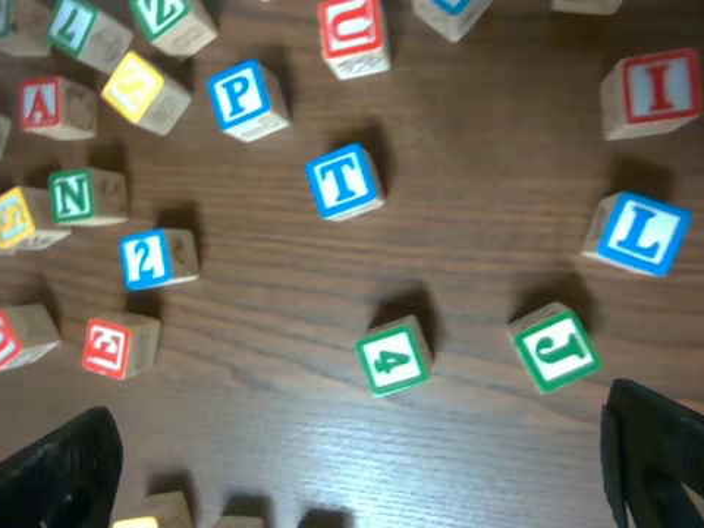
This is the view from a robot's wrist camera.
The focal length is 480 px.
Question: Pick the item nearer the photo's left edge: the blue-edged block @ (341, 173) or the cube @ (637, 232)?
Answer: The blue-edged block.

Question: If the image were rotated by 180 degrees, would the cube @ (637, 232) lie to the right or left of the blue-edged block @ (341, 173)?
Answer: Left.

